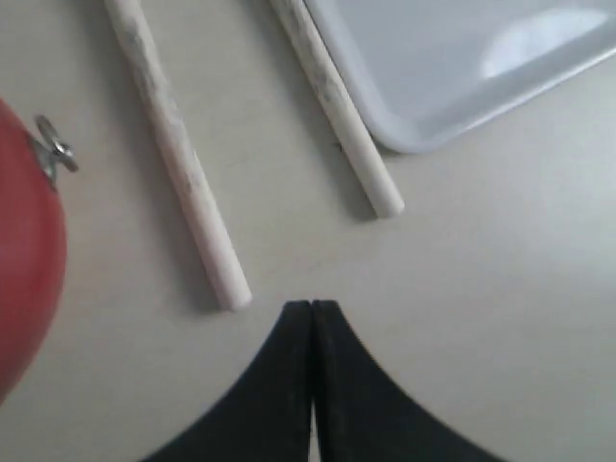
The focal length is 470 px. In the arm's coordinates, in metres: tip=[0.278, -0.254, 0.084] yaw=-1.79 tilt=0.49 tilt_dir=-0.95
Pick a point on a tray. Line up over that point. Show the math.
Tray: at (430, 67)
Where the gripper would land: (237, 280)
Error right in the picture ≈ 0.104 m
Error up in the picture ≈ 0.106 m
Picture right, in the arm's axes = (cos(yaw), sin(yaw)) = (cos(-1.79), sin(-1.79)) = (-0.217, -0.976)
Picture up, in the arm's axes = (-sin(yaw), cos(yaw)) = (0.976, -0.217)
Move = error right · picture right + error up · picture up = 0.104 · (-0.217, -0.976) + 0.106 · (0.976, -0.217) = (0.081, -0.125) m
Target = tip + move = (0.278, -0.254) + (0.081, -0.125) = (0.359, -0.379) m
Length of the move = √(0.081² + (-0.125)²) = 0.149 m
Lined up to begin with (within 0.02 m)? 0.149 ≥ 0.02, so no
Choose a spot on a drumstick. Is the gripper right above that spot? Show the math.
Drumstick: at (197, 201)
Where the gripper would land: (237, 280)
Error right in the picture ≈ -0.017 m
Error up in the picture ≈ 0.035 m
Picture right, in the arm's axes = (cos(yaw), sin(yaw)) = (cos(-1.79), sin(-1.79)) = (-0.217, -0.976)
Picture up, in the arm's axes = (-sin(yaw), cos(yaw)) = (0.976, -0.217)
Move = error right · picture right + error up · picture up = -0.017 · (-0.217, -0.976) + 0.035 · (0.976, -0.217) = (0.038, 0.009) m
Target = tip + move = (0.278, -0.254) + (0.038, 0.009) = (0.316, -0.245) m
Length of the move = √(0.038² + 0.009²) = 0.039 m
Lined up (within 0.02 m)? 0.039 ≥ 0.02, so no
